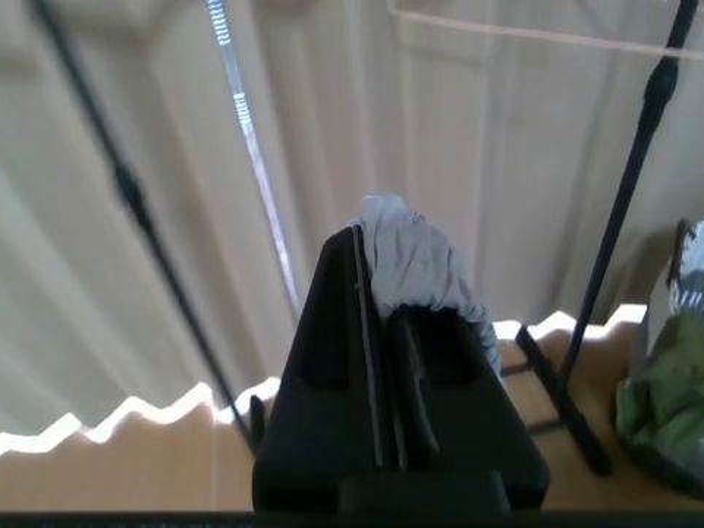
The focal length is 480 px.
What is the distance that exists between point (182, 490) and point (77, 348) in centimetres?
43.3

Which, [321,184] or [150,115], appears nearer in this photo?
[150,115]

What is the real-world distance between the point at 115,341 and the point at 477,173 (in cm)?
85.2

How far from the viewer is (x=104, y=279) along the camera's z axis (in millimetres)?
938

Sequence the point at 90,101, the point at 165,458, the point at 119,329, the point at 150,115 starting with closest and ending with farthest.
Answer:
the point at 90,101 < the point at 150,115 < the point at 119,329 < the point at 165,458

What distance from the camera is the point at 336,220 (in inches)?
37.91

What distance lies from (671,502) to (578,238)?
0.584 metres

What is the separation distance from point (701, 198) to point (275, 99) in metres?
0.961

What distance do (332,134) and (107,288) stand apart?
0.548 meters

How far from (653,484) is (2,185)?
54.48 inches

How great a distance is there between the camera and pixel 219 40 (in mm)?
651

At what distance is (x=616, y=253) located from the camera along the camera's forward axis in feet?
3.774

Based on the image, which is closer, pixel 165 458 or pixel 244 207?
pixel 244 207

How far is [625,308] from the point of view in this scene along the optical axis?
1332 mm

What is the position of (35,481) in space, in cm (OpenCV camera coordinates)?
(-83.0, 57.2, 122.3)

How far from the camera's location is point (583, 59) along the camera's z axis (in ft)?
2.713

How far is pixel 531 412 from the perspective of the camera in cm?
120.3

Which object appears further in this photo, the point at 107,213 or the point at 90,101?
the point at 107,213

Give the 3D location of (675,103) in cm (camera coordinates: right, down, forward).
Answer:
(58.6, -29.2, 89.4)

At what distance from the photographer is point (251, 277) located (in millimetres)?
1022

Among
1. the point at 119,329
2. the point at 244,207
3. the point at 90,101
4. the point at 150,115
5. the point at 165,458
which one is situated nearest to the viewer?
the point at 90,101

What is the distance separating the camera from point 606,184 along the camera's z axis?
102.4cm

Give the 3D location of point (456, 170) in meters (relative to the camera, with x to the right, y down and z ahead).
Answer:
(0.192, -0.174, 0.906)
